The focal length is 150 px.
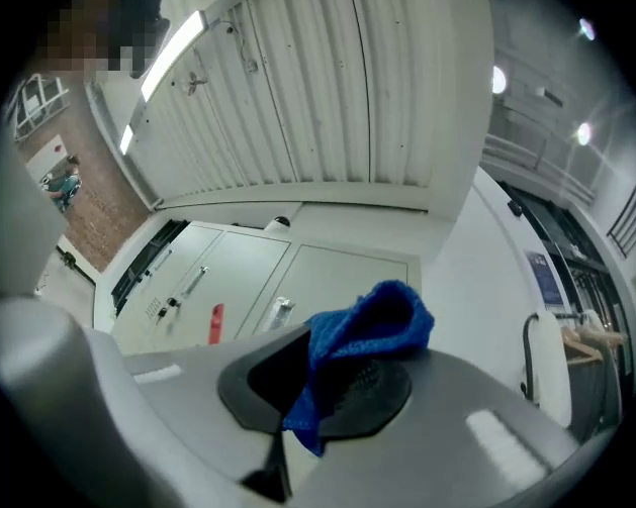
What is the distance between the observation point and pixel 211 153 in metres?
1.439

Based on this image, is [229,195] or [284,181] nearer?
[284,181]

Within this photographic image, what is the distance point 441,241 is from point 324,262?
0.944 meters

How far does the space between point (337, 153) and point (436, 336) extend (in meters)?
1.399

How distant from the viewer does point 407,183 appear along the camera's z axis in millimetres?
1110

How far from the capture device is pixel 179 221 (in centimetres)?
257.0

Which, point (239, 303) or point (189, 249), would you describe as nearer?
point (239, 303)

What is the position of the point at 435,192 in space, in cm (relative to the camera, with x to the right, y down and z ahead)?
(88.5, -46.3, 93.5)

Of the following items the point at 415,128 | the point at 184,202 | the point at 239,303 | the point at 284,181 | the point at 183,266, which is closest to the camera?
the point at 239,303

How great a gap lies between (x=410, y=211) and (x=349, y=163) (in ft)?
2.117

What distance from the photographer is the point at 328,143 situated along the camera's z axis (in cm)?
109.1

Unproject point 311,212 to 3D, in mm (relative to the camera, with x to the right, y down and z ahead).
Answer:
(-53, -361, 1297)

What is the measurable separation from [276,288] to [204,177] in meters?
2.472

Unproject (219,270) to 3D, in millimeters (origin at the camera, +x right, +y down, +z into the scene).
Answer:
(-270, 45, 378)

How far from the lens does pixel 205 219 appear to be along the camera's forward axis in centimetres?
212.1

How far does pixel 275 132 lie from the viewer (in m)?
1.115

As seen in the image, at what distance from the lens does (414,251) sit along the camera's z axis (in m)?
0.844

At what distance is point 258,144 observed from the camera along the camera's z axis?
1248 millimetres

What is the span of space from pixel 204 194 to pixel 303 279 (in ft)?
8.699

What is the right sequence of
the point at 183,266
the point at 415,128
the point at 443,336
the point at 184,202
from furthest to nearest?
the point at 184,202 → the point at 415,128 → the point at 443,336 → the point at 183,266

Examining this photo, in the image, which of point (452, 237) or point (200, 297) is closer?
point (200, 297)

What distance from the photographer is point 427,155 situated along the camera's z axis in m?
0.871

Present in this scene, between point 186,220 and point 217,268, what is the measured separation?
320.8 centimetres
